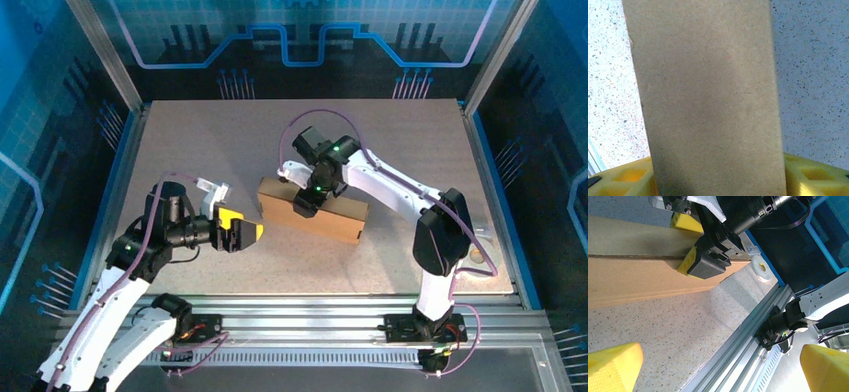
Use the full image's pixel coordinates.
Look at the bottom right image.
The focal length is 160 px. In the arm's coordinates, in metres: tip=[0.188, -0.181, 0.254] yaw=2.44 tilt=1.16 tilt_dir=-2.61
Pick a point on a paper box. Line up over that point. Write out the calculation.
Paper box: pixel (628, 273)
Going straight down, the gripper lands at: (629, 377)
Offset right in the picture ≈ -0.059 m
Offset up in the picture ≈ 0.105 m
Picture right, in the arm's axes = (cos(yaw), sin(yaw)) = (cos(2.44), sin(2.44)) = (-0.764, 0.645)
Picture up, in the arm's axes = (-sin(yaw), cos(yaw)) = (-0.645, -0.764)
Move = offset right * picture right + offset up * picture up = -0.059 * (-0.764, 0.645) + 0.105 * (-0.645, -0.764) = (-0.023, -0.118) m
Target = tip + move = (0.188, -0.181) + (-0.023, -0.118) = (0.165, -0.299) m
Distance to move = sqrt((-0.023)^2 + (-0.118)^2) = 0.120 m
Lined up before moving (within 0.02 m)? 0.120 >= 0.02, so no
